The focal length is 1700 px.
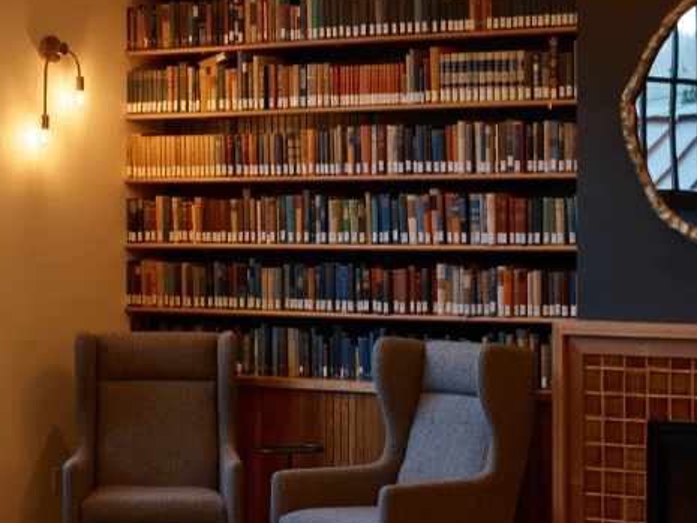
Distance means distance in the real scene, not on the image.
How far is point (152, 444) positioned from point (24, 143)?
1417 mm

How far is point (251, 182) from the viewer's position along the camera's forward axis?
761 cm

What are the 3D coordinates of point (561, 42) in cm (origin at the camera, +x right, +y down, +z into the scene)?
(88, -90, 703)

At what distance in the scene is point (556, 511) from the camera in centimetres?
658

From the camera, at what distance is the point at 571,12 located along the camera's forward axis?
6.75 meters

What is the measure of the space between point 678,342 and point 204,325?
240 cm

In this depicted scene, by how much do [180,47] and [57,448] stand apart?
74.3 inches

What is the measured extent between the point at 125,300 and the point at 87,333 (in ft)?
2.03

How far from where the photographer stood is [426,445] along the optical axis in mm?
6805

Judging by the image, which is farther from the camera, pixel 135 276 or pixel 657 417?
pixel 135 276

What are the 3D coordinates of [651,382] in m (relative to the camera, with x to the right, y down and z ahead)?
(1.13, 0.45, 6.39)

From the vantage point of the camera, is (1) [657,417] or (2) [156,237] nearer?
(1) [657,417]

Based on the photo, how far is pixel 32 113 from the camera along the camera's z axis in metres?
7.35

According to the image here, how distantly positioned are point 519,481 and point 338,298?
4.04ft

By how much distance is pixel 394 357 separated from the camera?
684 cm

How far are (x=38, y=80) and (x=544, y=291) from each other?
94.3 inches

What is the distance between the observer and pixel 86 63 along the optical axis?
7605 millimetres

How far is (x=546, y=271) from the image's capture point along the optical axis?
22.4 ft

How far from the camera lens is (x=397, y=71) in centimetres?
714

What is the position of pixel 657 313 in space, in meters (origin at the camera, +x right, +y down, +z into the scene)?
(1.15, 0.20, 6.41)
